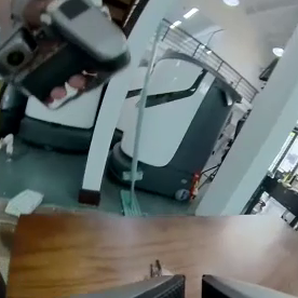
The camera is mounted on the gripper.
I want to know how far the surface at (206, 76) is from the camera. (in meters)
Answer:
Roughly 1.098 m.
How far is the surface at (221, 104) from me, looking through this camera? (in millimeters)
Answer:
Roughly 1164 mm.
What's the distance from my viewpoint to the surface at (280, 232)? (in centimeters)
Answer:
I'd estimate 45.5 cm.
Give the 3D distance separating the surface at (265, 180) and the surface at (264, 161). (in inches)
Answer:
Roughly 21.0 in.
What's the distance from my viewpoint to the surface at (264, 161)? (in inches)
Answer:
34.0 in, roughly.
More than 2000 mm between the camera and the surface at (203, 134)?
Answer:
no
